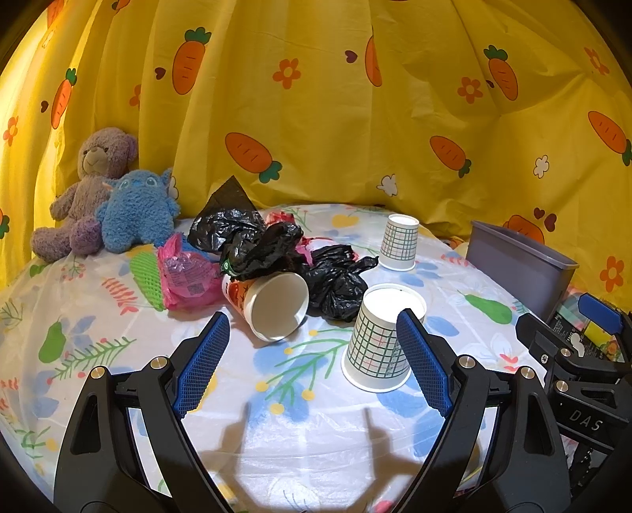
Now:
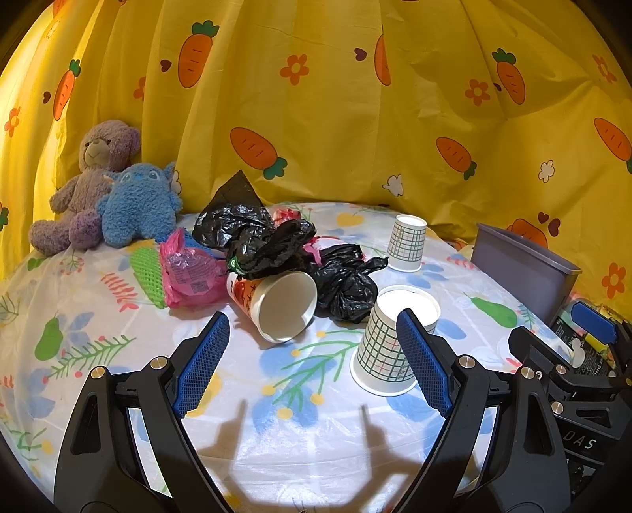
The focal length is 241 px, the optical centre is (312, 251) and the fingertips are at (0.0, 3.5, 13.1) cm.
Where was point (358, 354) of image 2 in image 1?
[348, 351]
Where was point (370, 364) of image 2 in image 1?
[359, 360]
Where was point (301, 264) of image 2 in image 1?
[290, 265]
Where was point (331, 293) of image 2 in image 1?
[323, 292]
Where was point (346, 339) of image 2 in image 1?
[338, 337]
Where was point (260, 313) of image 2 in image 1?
[252, 313]
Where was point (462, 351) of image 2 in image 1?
[460, 350]
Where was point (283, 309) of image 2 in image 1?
[275, 309]
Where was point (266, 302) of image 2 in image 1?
[258, 302]
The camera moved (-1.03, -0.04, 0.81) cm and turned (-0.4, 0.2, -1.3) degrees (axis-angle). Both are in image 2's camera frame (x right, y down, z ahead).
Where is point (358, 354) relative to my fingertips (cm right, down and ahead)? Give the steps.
Match in image 1: (348, 351)
Lens distortion: too large to triangulate
Depth by eye ≈ 18.9 cm
Right of the camera ≈ 3.9 cm
Down from the camera ≈ 8.7 cm
From the fingertips = (right, down, depth) − fingertips = (3.9, 8.7, 18.9) − (0.0, 3.5, 13.1) = (3.9, 5.2, 5.8) cm
Between the fingers? no
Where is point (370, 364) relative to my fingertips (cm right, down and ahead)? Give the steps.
Match in image 1: (359, 360)
Lens distortion: too large to triangulate
Depth by eye ≈ 17.1 cm
Right of the camera ≈ 4.6 cm
Down from the camera ≈ 8.9 cm
From the fingertips = (right, down, depth) − fingertips = (4.6, 8.9, 17.1) − (0.0, 3.5, 13.1) = (4.6, 5.4, 4.0) cm
Between the fingers? no
